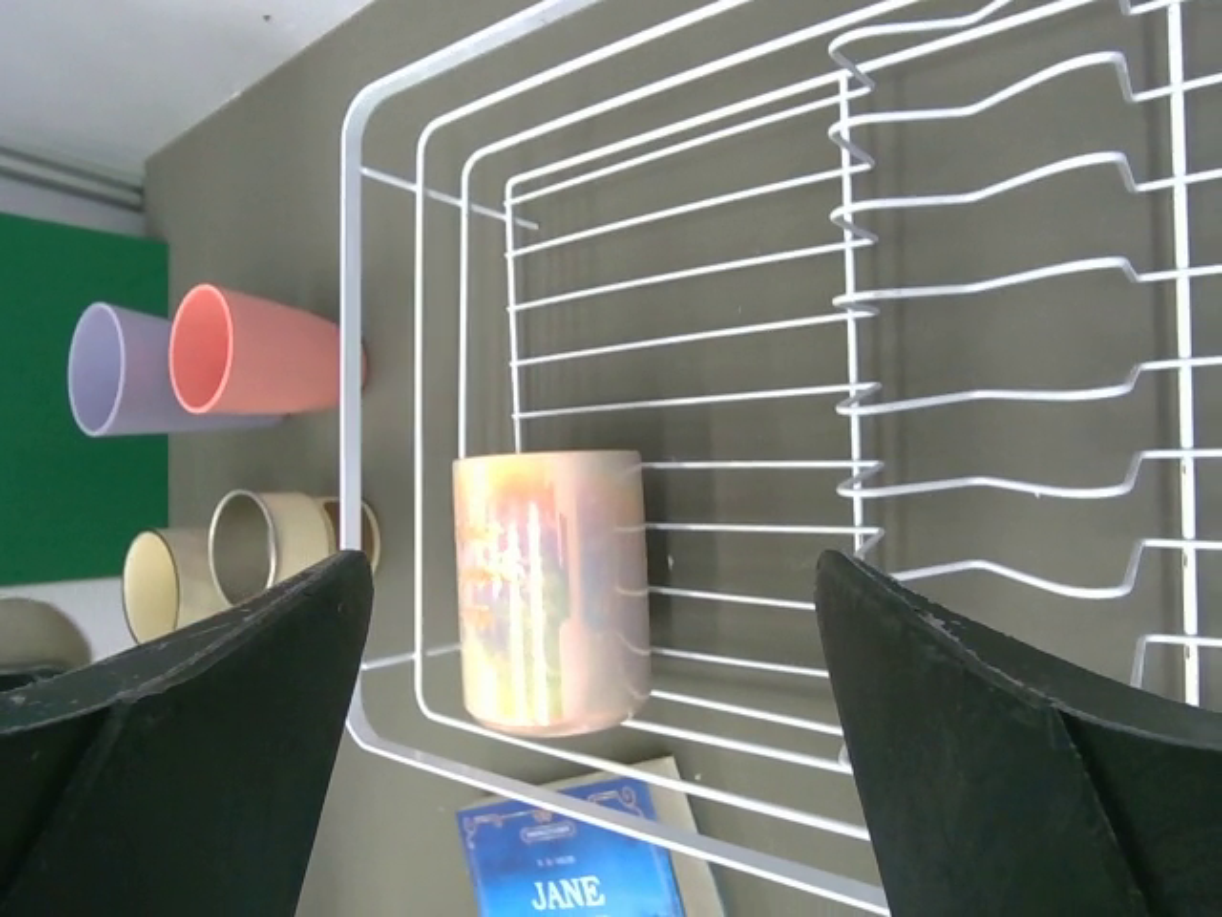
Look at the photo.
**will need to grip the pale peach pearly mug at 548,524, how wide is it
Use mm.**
about 80mm

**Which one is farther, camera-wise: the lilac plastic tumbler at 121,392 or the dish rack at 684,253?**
the lilac plastic tumbler

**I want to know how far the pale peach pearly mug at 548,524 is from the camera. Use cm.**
about 29.9cm

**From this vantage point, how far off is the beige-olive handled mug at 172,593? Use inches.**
about 21.3in

